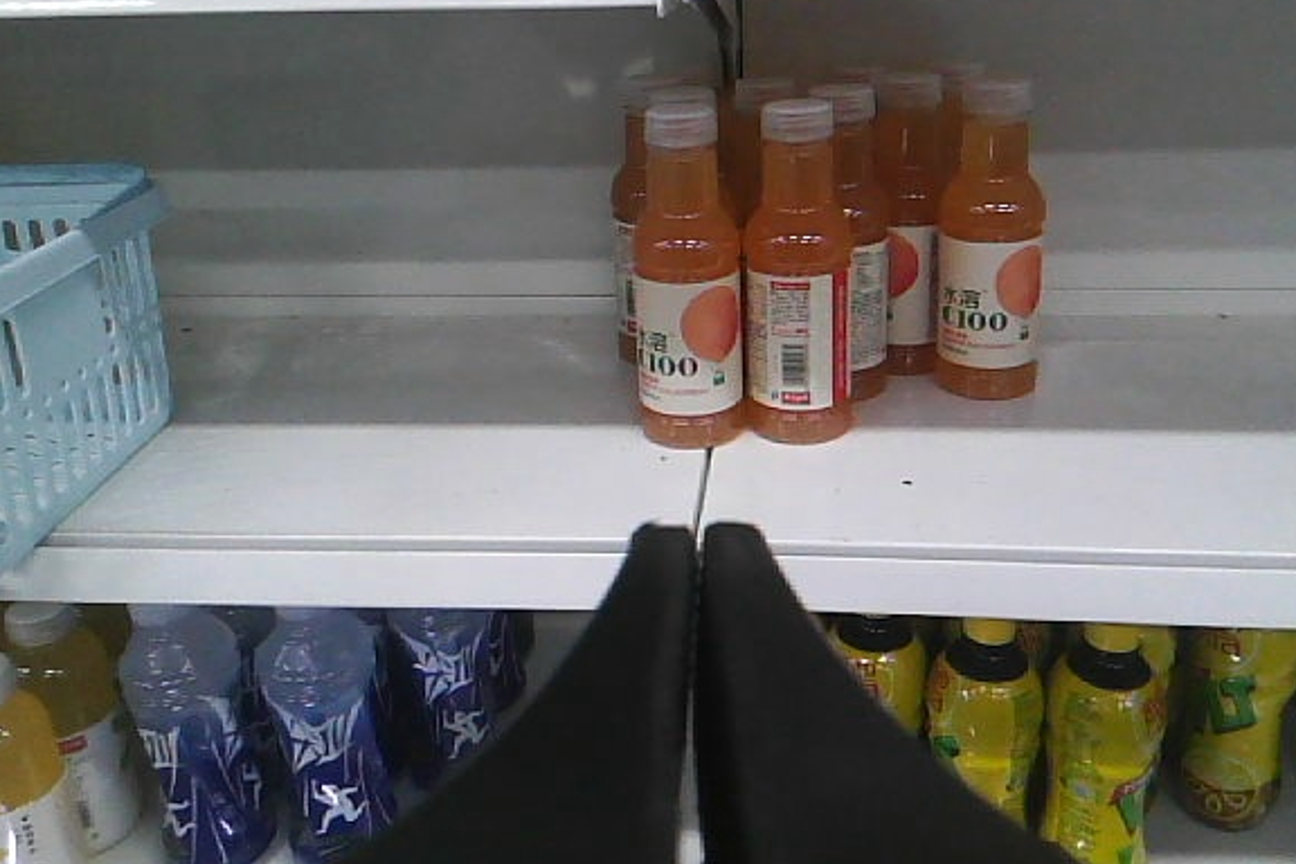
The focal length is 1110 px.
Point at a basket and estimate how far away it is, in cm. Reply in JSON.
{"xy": [73, 345], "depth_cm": 59.9}
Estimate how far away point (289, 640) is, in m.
0.69
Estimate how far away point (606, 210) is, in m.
0.86
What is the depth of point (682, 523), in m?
0.58
